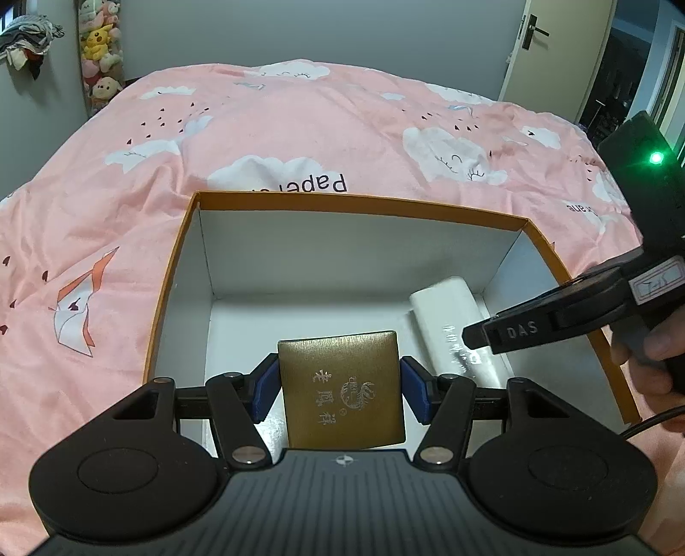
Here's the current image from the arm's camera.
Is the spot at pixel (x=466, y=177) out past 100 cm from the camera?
No.

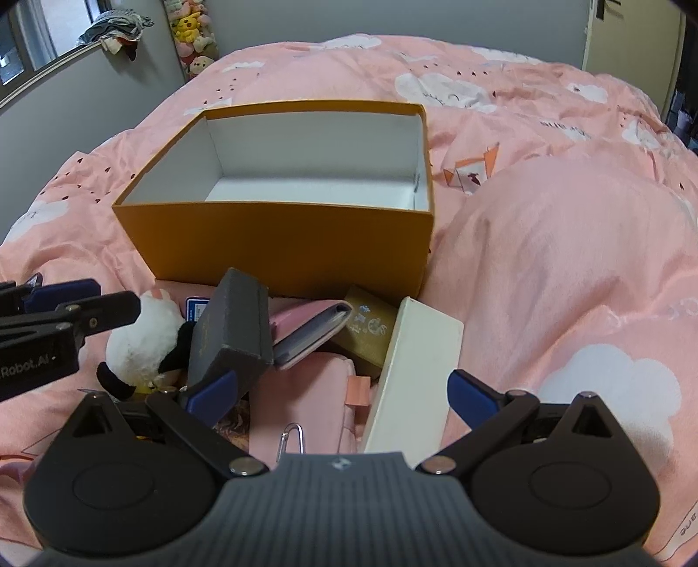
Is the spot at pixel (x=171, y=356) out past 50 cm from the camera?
No.

